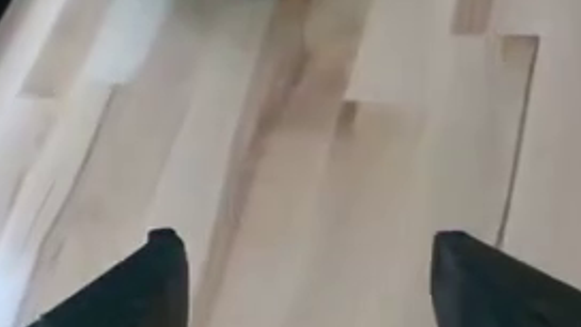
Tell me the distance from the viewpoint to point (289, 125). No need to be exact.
Approx. 35 centimeters.
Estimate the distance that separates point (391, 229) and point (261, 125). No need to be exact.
Approx. 9 centimeters.
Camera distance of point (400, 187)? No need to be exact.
Approx. 32 centimeters.
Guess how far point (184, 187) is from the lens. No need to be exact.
Approx. 36 centimeters.
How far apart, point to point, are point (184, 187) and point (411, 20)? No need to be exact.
Approx. 15 centimeters.
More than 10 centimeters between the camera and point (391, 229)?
Yes.
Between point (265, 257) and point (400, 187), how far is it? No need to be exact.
Approx. 7 centimeters.
